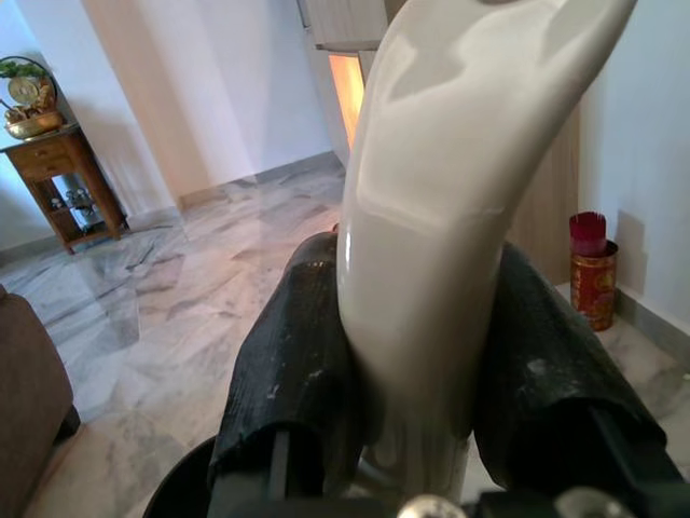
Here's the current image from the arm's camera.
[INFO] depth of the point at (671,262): 92 cm
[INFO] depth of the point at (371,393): 7 cm
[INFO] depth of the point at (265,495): 8 cm
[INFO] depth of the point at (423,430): 6 cm
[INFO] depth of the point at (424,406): 6 cm
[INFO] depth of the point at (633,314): 106 cm
